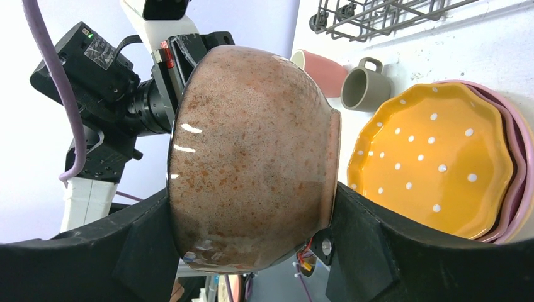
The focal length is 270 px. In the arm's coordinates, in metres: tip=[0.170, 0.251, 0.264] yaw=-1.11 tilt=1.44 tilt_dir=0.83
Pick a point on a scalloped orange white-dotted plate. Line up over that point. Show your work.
Scalloped orange white-dotted plate: at (431, 168)
Spot straight below the gripper: (494, 199)
Gap right in the picture ≈ -0.059 m
Gap up in the picture ≈ 0.041 m
Picture right, in the arm's axes = (cos(yaw), sin(yaw)) = (cos(-1.11), sin(-1.11)) = (0.445, -0.896)
Picture up, in the arm's axes = (-sin(yaw), cos(yaw)) = (0.896, 0.445)
Move = gap right × picture right + gap up × picture up = -0.059 × (0.445, -0.896) + 0.041 × (0.896, 0.445) = (0.010, 0.071) m
Target = tip + move = (0.170, 0.251) + (0.010, 0.071) = (0.180, 0.322) m
Distance to move = √(0.010² + 0.071²) = 0.072 m
Already lined up (within 0.02 m)? 0.072 ≥ 0.02, so no
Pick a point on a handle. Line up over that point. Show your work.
Handle: at (379, 65)
Spot straight below the gripper: (494, 199)
Gap right in the picture ≈ -0.141 m
Gap up in the picture ≈ 0.229 m
Picture right, in the arm's axes = (cos(yaw), sin(yaw)) = (cos(-1.11), sin(-1.11)) = (0.445, -0.896)
Picture up, in the arm's axes = (-sin(yaw), cos(yaw)) = (0.896, 0.445)
Move = gap right × picture right + gap up × picture up = -0.141 × (0.445, -0.896) + 0.229 × (0.896, 0.445) = (0.142, 0.228) m
Target = tip + move = (0.170, 0.251) + (0.142, 0.228) = (0.312, 0.479) m
Distance to move = √(0.142² + 0.228²) = 0.269 m
Already lined up (within 0.02 m)? 0.269 ≥ 0.02, so no
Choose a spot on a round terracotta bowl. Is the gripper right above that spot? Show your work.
Round terracotta bowl: at (254, 146)
Spot straight below the gripper: (494, 199)
Gap right in the picture ≈ 0.043 m, after correcting for the viewing angle (in raw pixels, the point is left of the landing spot)
Gap up in the picture ≈ 0.006 m
Picture right, in the arm's axes = (cos(yaw), sin(yaw)) = (cos(-1.11), sin(-1.11)) = (0.445, -0.896)
Picture up, in the arm's axes = (-sin(yaw), cos(yaw)) = (0.896, 0.445)
Move = gap right × picture right + gap up × picture up = 0.043 × (0.445, -0.896) + 0.006 × (0.896, 0.445) = (0.025, -0.036) m
Target = tip + move = (0.170, 0.251) + (0.025, -0.036) = (0.195, 0.215) m
Distance to move = √(0.025² + (-0.036)²) = 0.044 m
Lined up (within 0.02 m)? 0.044 ≥ 0.02, so no
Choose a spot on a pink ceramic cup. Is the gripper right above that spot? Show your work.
Pink ceramic cup: at (327, 72)
Spot straight below the gripper: (494, 199)
Gap right in the picture ≈ -0.230 m
Gap up in the picture ≈ 0.264 m
Picture right, in the arm's axes = (cos(yaw), sin(yaw)) = (cos(-1.11), sin(-1.11)) = (0.445, -0.896)
Picture up, in the arm's axes = (-sin(yaw), cos(yaw)) = (0.896, 0.445)
Move = gap right × picture right + gap up × picture up = -0.230 × (0.445, -0.896) + 0.264 × (0.896, 0.445) = (0.134, 0.324) m
Target = tip + move = (0.170, 0.251) + (0.134, 0.324) = (0.304, 0.575) m
Distance to move = √(0.134² + 0.324²) = 0.351 m
Lined up (within 0.02 m)? 0.351 ≥ 0.02, so no
